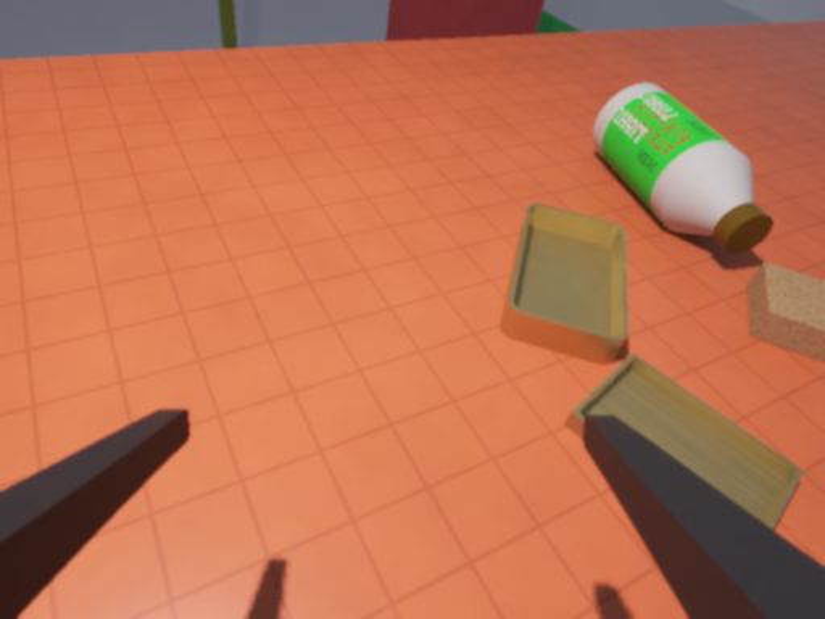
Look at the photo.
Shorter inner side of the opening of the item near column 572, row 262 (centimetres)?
5.7

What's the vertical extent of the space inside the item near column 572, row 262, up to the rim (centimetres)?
1.7

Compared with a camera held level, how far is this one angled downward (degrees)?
44

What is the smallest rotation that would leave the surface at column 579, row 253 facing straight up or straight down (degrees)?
0

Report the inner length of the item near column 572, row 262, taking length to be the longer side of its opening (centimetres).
10.2

